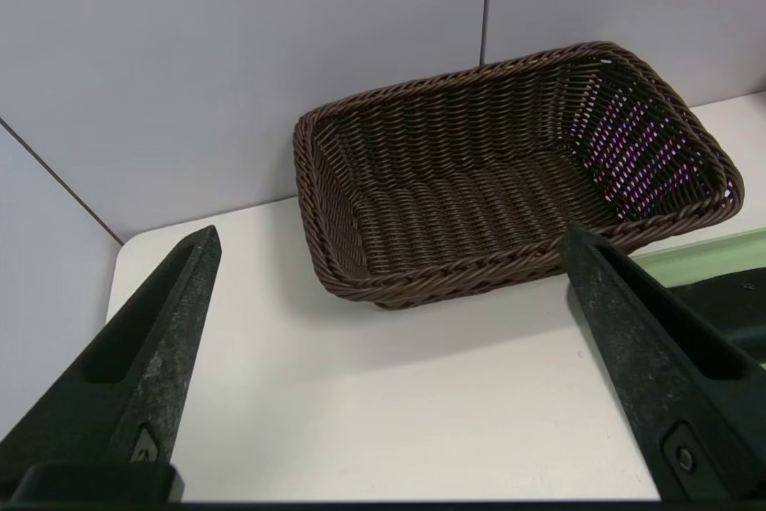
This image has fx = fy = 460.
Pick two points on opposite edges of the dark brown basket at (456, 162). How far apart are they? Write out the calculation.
Real span ≈ 29.8 cm
Opposite edges: (302, 219), (703, 129)
Span in the image = sqrt((703 - 302)^2 + (219 - 129)^2) = 411 px
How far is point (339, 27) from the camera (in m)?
0.36
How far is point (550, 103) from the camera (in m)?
0.43
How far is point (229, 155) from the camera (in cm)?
44.3
